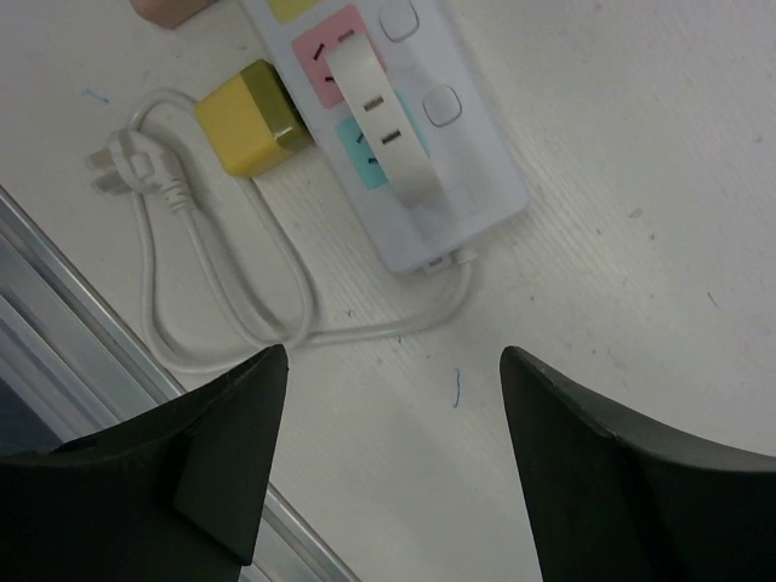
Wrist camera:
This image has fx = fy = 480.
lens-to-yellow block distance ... 23 centimeters
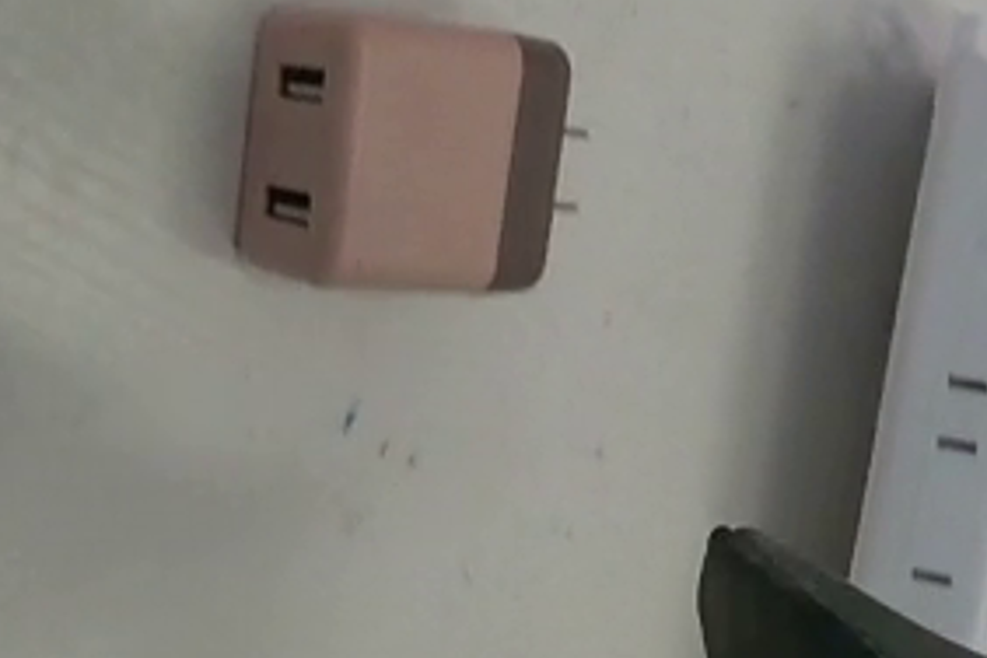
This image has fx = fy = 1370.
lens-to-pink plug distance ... 20 centimeters
